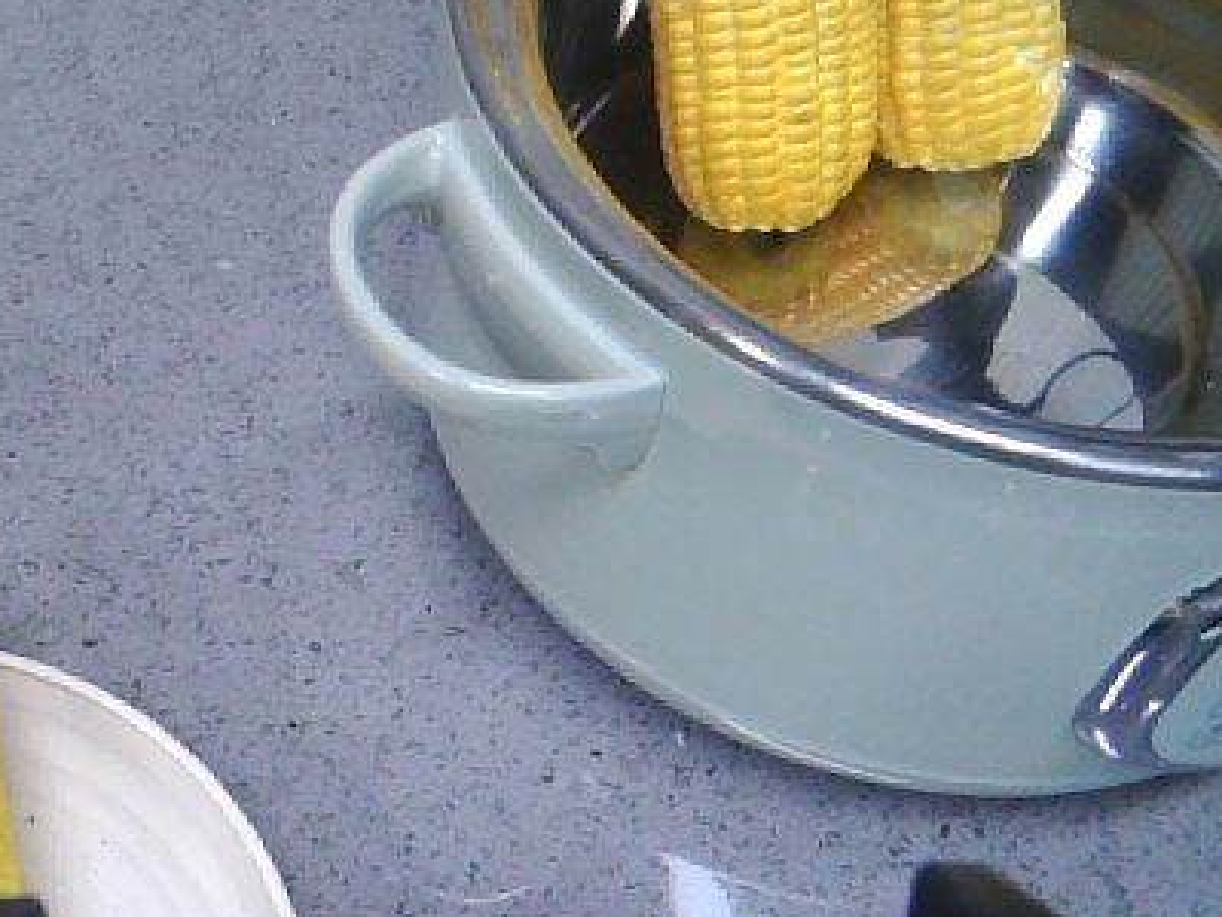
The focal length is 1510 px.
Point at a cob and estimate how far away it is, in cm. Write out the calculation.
Pixel: (762, 13)
Opposite edges: (658, 79), (875, 79)
Apparent size = 875 - 658 = 217 px
Physical size ≈ 4.9 cm
Depth = focal length · physical size / apparent size = 1510 · 4.9 / 217 = 34.1 cm
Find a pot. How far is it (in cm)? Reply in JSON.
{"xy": [1134, 508], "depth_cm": 24.0}
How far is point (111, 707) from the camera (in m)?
0.322
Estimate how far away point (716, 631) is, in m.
0.297
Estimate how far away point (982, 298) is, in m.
0.393
